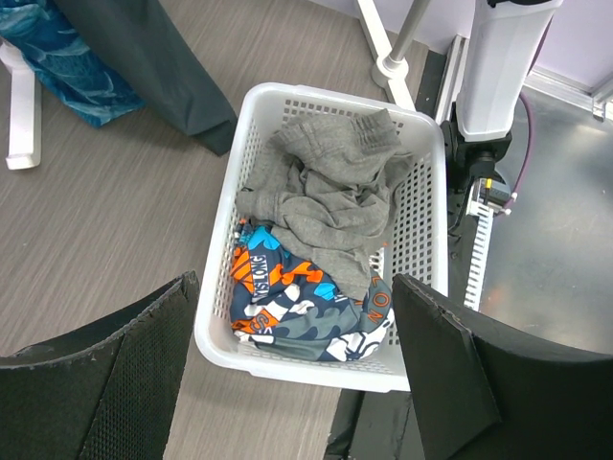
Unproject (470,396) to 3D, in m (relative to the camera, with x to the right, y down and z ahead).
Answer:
(0.036, 0.036, 0.081)

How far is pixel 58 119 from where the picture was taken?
534mm

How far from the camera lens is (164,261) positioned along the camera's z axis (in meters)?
0.489

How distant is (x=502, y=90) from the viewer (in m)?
0.392

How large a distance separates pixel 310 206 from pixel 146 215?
0.755 feet

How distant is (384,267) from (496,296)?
0.568ft

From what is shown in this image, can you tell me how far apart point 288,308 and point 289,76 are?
1.307 feet

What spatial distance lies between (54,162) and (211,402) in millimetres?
385

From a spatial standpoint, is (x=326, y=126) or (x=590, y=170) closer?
(x=326, y=126)

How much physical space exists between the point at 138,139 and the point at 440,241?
17.26 inches

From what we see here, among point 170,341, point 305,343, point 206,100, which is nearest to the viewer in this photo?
point 170,341

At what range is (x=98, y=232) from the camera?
489mm

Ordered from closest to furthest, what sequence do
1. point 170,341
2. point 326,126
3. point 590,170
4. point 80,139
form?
1. point 170,341
2. point 326,126
3. point 80,139
4. point 590,170

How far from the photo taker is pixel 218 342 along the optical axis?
378 millimetres

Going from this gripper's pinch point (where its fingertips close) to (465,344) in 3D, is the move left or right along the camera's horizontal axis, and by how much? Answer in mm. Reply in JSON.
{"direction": "right", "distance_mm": 39}

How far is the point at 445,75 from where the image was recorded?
2.239 feet

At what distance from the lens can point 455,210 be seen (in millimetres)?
565

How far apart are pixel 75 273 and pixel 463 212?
54.4 cm

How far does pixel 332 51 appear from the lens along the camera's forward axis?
658mm

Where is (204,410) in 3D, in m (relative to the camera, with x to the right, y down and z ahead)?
(-0.121, 0.209, 0.438)

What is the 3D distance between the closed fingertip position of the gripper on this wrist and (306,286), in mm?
293

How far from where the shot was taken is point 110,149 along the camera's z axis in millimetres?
531

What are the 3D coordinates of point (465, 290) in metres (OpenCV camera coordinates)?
(0.227, 0.084, 0.536)

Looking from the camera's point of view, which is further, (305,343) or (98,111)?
(98,111)

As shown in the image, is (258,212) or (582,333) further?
(582,333)

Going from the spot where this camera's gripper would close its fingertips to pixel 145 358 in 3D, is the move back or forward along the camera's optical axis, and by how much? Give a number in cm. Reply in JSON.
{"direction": "back", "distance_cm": 5.5}

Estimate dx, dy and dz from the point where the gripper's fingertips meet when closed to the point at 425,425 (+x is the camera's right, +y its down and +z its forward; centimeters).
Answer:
(3.8, 3.9, -3.9)
